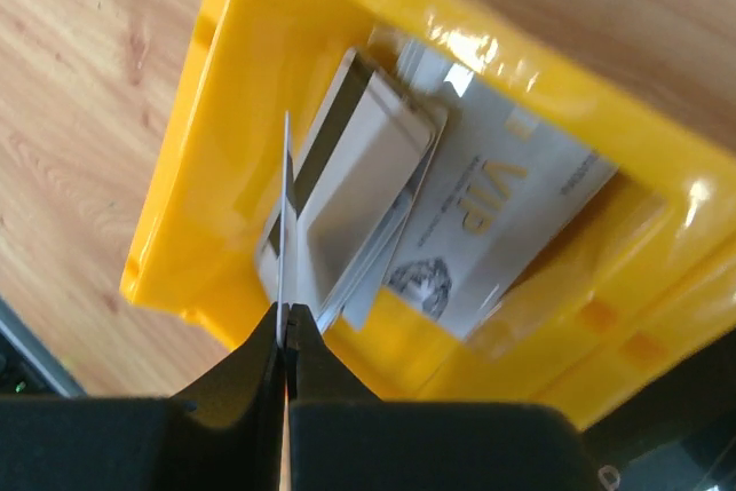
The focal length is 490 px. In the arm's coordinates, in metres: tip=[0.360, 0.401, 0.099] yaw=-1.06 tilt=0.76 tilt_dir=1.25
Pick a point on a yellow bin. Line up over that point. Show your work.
Yellow bin: pixel (277, 28)
Going straight down, the gripper lands at: (347, 279)
Error right in the image: about -0.007 m
Error up in the image: about 0.081 m
Image right, in the arm's axes = (cos(yaw), sin(yaw)) = (cos(-1.06), sin(-1.06)) = (0.489, -0.872)
Image up, in the arm's axes = (-sin(yaw), cos(yaw)) = (0.872, 0.489)
Move = error right * image right + error up * image up = -0.007 * (0.489, -0.872) + 0.081 * (0.872, 0.489) = (0.067, 0.046) m
Goal = tip + move = (0.360, 0.401) + (0.067, 0.046) = (0.427, 0.447) m
Distance to move = sqrt(0.067^2 + 0.046^2) = 0.081 m
Lined up to begin with (within 0.02 m)? 0.081 >= 0.02, so no
